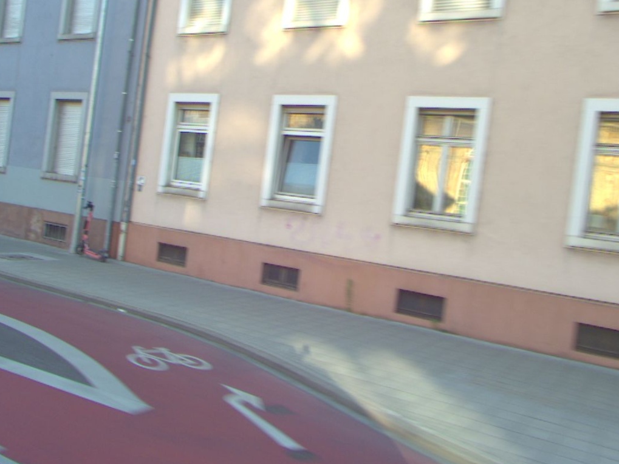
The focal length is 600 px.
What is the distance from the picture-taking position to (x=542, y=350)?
30.0ft

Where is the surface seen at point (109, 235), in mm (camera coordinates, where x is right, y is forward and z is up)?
(-4626, 13693, -72)

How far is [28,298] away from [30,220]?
7514mm

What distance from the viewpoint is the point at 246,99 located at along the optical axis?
39.8ft

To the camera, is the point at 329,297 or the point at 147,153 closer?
the point at 329,297

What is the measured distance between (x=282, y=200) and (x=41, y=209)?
7094 mm

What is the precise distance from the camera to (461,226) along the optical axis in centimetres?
984

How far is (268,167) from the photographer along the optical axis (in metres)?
11.8

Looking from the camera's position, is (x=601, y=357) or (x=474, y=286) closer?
(x=601, y=357)

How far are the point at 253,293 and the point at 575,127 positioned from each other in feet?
20.1

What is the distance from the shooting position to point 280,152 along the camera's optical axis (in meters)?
12.0

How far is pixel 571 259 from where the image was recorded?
907 cm

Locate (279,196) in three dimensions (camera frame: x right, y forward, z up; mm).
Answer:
(-597, 11848, 681)

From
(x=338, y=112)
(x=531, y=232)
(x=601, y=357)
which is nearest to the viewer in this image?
(x=601, y=357)

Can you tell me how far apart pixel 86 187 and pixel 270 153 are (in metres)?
5.20

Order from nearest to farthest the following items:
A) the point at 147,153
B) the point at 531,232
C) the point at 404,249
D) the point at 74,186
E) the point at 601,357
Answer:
1. the point at 601,357
2. the point at 531,232
3. the point at 404,249
4. the point at 147,153
5. the point at 74,186

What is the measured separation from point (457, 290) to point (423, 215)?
4.52 ft

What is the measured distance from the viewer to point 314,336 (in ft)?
26.7

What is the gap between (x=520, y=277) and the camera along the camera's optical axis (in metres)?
9.40

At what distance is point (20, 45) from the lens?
15.8 meters

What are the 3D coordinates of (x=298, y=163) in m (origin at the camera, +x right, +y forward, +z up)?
(-0.23, 11.84, 1.30)

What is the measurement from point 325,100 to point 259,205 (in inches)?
92.8

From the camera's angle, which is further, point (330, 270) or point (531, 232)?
point (330, 270)
